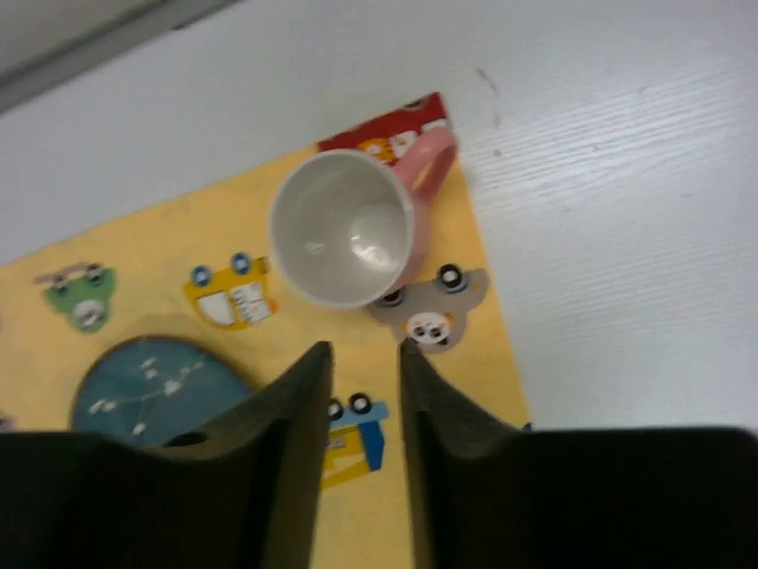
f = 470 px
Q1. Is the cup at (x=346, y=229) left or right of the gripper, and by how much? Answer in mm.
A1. Left by 18 mm

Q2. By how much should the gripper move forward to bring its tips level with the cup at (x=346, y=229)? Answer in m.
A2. 0.154 m

